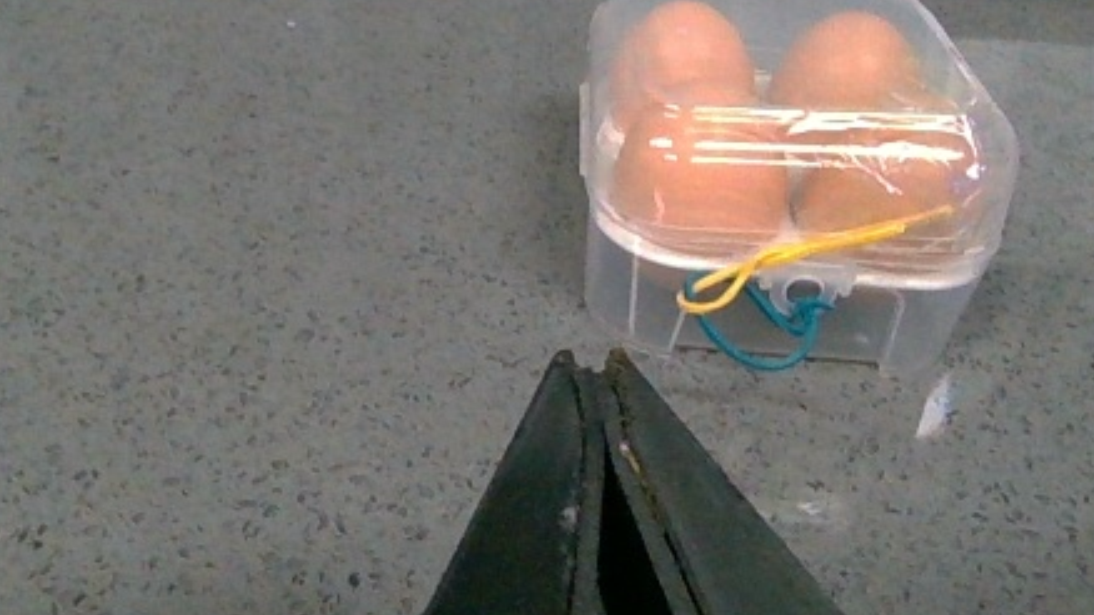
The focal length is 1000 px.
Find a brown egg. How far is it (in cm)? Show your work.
Position in the image: (850, 61)
Edges: (785, 60), (915, 60)
Size in the image = 915 - 785 = 130 px
True size ~ 3.4 cm
Distance = focal length * true size / size in the image = 1000 * 3.4 / 130 = 26.2 cm
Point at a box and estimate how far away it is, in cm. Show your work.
Position in the image: (795, 131)
Edges: (584, 169), (1016, 177)
Size in the image = sqrt((1016 - 584)**2 + (177 - 169)**2) = 432 px
True size ~ 9.8 cm
Distance = focal length * true size / size in the image = 1000 * 9.8 / 432 = 22.7 cm
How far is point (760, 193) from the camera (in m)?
0.226
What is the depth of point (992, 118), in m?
0.231
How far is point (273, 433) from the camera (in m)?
0.221
